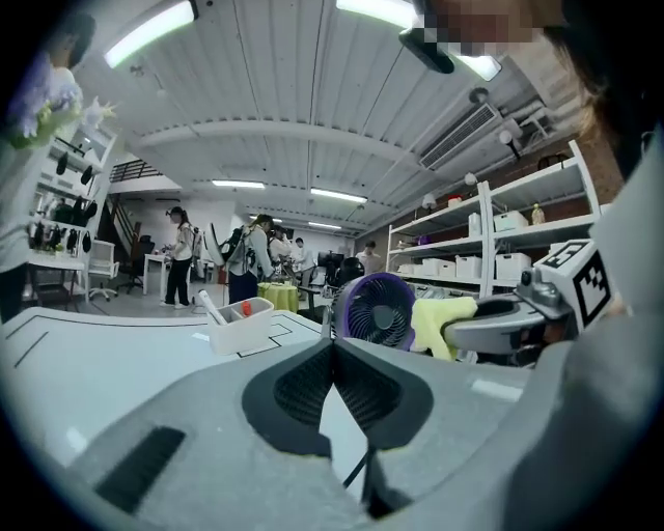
### I'm trying to figure out if the point at (268, 120) or the white tray @ (241, 324) is closer to the camera. Which?
I'd say the white tray @ (241, 324).

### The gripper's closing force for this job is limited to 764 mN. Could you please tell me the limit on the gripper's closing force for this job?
The closing force is limited to 764 mN.

### how far away is the fan @ (376, 311) from the point at (266, 134)
Measure in m. No need to be exact.
Looks like 2.7 m.

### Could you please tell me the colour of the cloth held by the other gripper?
The cloth is yellow-green.

### does the fan @ (376, 311) sit further than 0.6 m away from the lens
Reply YES or NO.
NO

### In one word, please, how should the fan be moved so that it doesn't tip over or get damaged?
Gently

### Tell me the distance between the camera and the point at (364, 150). Measure in m. No need to be exact.
About 2.0 m.

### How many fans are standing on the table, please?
Just one.

